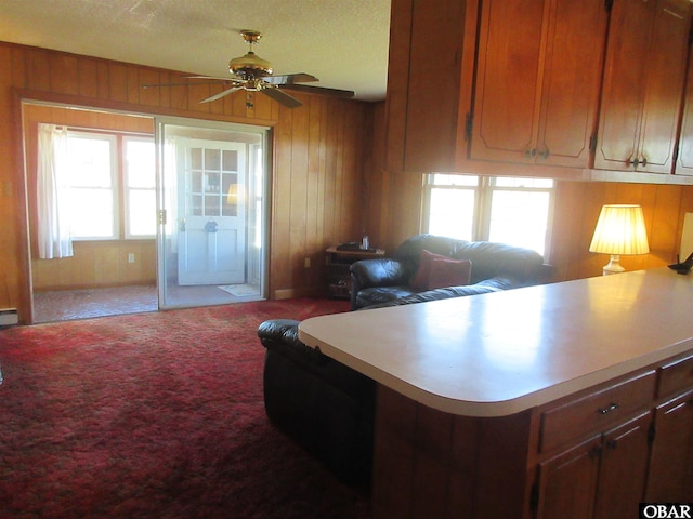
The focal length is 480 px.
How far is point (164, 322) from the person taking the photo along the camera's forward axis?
4.88m

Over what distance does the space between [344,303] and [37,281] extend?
3.92 m

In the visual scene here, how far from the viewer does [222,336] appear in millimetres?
4480

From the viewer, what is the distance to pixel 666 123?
2.46 metres

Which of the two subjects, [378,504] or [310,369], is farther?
[310,369]

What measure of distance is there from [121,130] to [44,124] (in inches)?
34.5

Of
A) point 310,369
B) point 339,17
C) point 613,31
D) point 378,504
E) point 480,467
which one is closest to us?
point 480,467

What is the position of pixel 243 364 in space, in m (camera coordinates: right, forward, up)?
(-0.81, 3.80, -0.83)

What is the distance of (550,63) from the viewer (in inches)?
73.0

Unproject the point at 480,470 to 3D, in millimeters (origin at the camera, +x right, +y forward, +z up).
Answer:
(366, 1324, -580)

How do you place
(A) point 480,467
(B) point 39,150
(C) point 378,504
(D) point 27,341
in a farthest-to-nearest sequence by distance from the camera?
1. (B) point 39,150
2. (D) point 27,341
3. (C) point 378,504
4. (A) point 480,467

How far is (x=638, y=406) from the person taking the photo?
5.33 feet

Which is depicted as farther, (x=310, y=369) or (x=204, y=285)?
(x=204, y=285)

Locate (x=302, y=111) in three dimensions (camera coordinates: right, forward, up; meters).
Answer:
(-0.54, 5.93, 1.81)

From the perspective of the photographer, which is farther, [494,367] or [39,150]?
[39,150]

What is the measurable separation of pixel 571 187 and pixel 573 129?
219cm

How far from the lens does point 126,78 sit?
15.6ft

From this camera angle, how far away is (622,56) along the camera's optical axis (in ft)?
7.00

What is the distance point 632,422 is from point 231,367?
112 inches

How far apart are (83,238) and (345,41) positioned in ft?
15.0

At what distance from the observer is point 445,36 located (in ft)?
5.41

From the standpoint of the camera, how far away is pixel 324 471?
2432 millimetres

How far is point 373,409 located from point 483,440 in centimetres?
94
